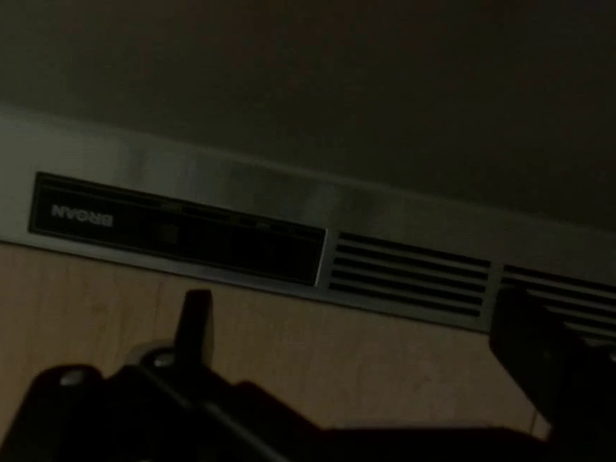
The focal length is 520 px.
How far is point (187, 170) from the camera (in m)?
0.25
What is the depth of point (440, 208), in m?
0.26
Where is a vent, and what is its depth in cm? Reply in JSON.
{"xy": [384, 271], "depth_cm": 26.4}
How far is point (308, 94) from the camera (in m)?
0.20
